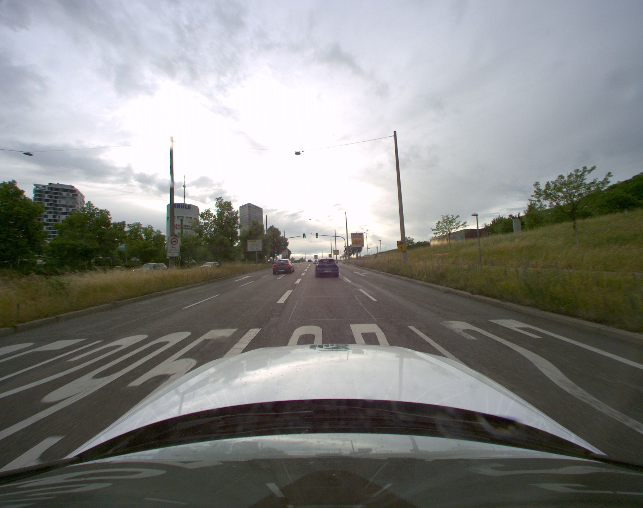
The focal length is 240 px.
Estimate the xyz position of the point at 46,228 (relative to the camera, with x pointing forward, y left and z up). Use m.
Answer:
(26.40, 30.66, 2.65)

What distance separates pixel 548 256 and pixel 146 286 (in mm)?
22668

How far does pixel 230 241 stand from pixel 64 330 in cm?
2128

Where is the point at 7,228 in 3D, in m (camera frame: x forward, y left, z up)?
(23.65, 31.37, 2.36)

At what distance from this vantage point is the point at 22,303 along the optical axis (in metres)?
7.68

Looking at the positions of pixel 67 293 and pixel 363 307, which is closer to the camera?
pixel 363 307

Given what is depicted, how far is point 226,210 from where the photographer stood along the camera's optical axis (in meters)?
26.6

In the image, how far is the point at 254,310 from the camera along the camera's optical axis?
7.17 m

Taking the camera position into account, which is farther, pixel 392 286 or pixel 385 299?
pixel 392 286

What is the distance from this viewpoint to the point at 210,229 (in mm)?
26349

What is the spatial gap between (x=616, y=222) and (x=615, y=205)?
272 ft

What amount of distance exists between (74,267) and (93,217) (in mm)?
7587

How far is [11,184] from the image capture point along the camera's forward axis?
24173 mm

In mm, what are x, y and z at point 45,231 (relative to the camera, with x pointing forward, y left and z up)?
(25436, 29661, 2214)

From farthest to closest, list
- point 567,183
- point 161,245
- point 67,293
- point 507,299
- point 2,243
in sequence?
point 161,245, point 2,243, point 567,183, point 67,293, point 507,299

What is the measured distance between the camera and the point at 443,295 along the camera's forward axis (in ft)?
29.1

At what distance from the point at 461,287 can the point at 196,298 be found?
429 inches

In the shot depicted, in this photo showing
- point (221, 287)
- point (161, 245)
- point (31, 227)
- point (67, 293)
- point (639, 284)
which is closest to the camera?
point (639, 284)

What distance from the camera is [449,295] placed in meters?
8.78

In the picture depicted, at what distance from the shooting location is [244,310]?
7230 mm

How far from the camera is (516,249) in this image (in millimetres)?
19019

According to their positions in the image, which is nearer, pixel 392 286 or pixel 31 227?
pixel 392 286

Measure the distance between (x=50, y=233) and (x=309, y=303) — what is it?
36067mm
